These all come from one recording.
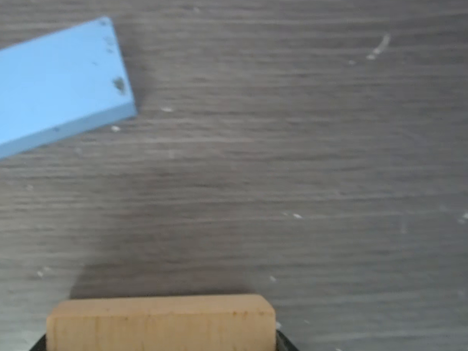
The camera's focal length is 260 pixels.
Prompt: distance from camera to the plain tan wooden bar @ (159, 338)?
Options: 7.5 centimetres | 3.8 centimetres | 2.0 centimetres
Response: 7.5 centimetres

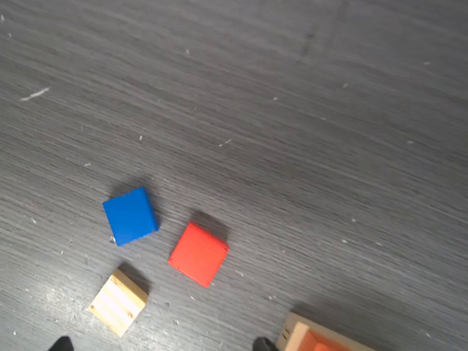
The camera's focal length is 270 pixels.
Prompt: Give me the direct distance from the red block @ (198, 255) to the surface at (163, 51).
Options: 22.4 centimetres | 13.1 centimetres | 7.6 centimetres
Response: 13.1 centimetres

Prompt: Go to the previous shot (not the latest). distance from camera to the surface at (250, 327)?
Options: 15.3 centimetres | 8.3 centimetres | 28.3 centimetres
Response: 8.3 centimetres

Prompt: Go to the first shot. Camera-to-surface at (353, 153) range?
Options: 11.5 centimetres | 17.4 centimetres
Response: 11.5 centimetres

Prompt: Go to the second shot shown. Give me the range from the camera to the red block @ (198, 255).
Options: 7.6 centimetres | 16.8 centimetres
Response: 16.8 centimetres

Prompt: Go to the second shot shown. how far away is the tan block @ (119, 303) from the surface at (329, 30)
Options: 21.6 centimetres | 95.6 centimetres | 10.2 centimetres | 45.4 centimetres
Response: 21.6 centimetres

